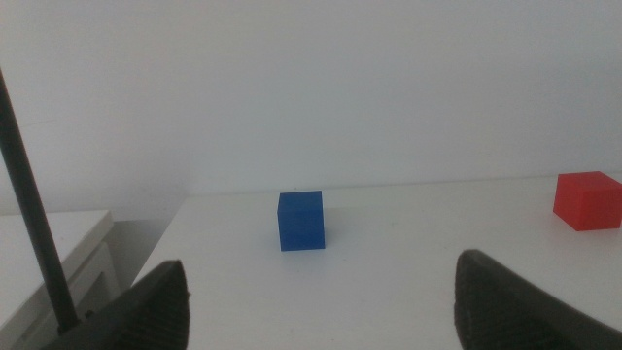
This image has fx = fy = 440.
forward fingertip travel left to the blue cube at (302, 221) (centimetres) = 34
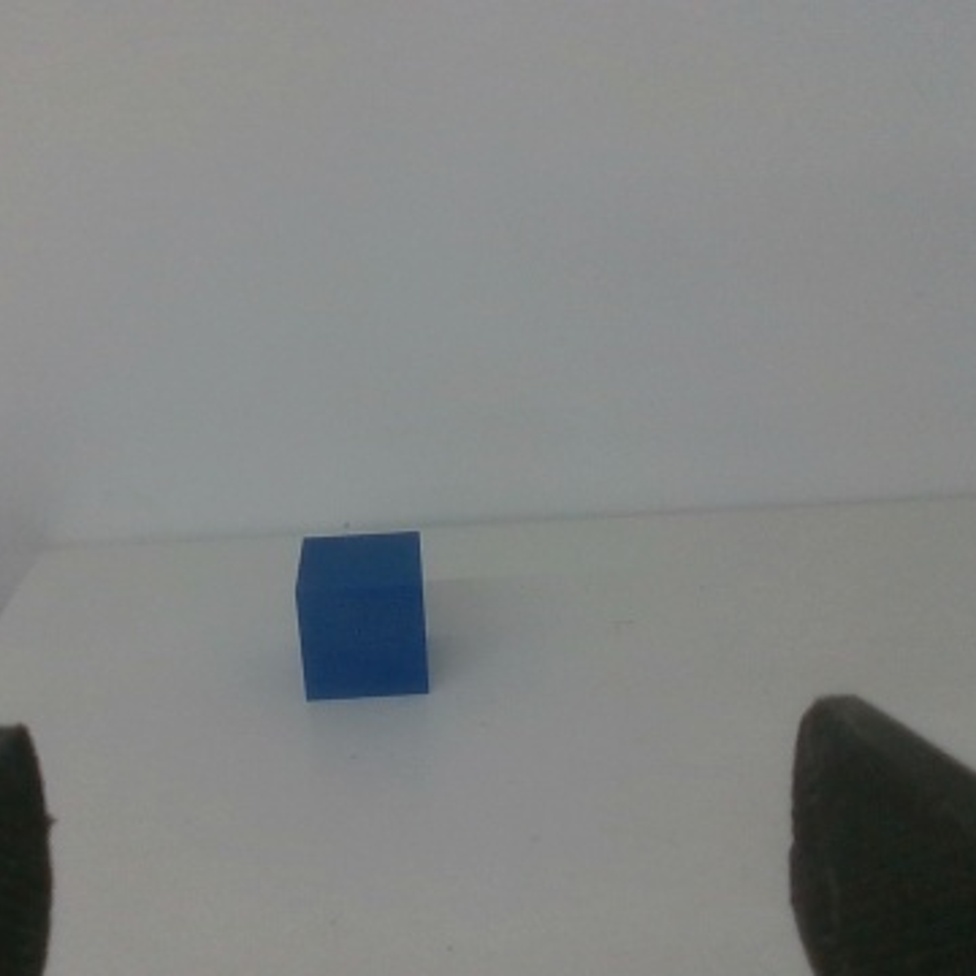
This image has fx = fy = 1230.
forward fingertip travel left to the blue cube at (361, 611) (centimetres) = 34
